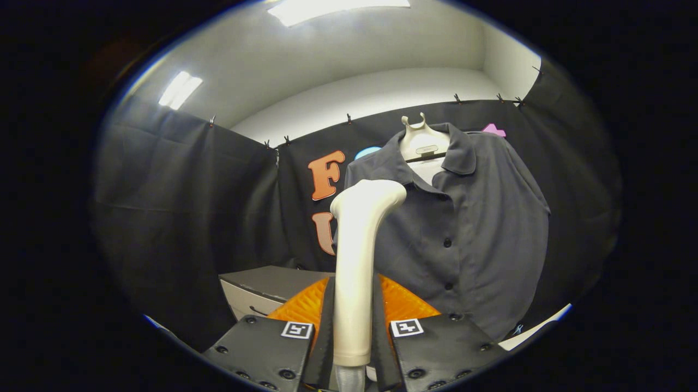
Prompt: Find the real distance, not the image one, between the dark grey button-up shirt at (480,240) and the cream-white garment steamer at (357,255). (in centimetres)
Response: Approx. 26.8 cm.

Prompt: Where along the depth axis is the cream-white garment steamer at (357,255), counting from the camera, in centimetres?
Response: Approx. 12.7 cm.

Prompt: Point (325,143) from point (463,86), distance, in centimetres?
Response: Approx. 164.5 cm.

Prompt: which is deeper point (355,148) or the dark grey button-up shirt at (480,240)
Response: Point (355,148).

